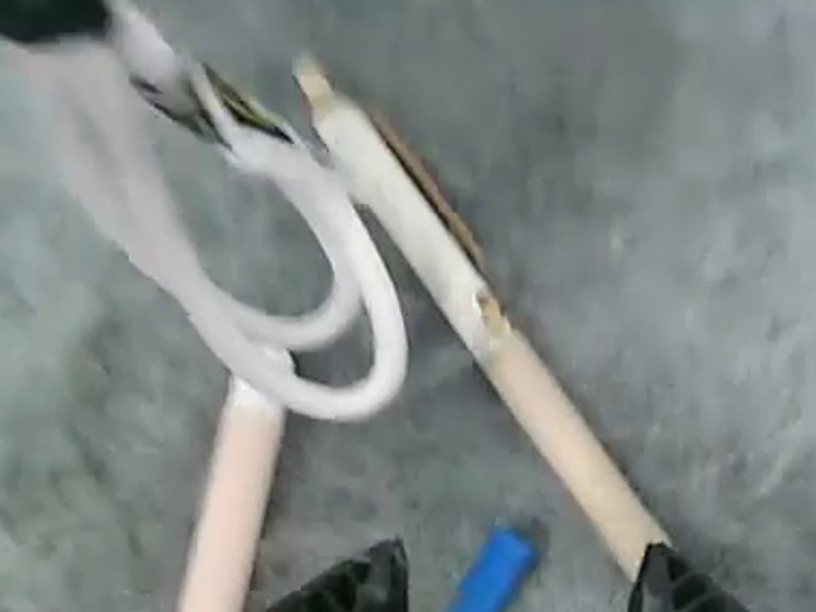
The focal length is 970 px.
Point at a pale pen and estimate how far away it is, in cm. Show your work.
Pixel: (224, 516)
Opposite edges: (194, 532), (255, 551)
Span in the image = √((255 − 194)² + (551 − 532)²) = 64 px
Real span ≈ 1.3 cm
Depth = focal length × real span / span in the image = 970 × 1.3 / 64 = 19.7 cm
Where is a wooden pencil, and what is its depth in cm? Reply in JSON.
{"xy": [494, 333], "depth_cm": 20.2}
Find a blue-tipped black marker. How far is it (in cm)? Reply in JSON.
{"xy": [486, 587], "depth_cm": 19.8}
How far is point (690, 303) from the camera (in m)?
0.209
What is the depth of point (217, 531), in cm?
20.1
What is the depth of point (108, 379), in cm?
21.8
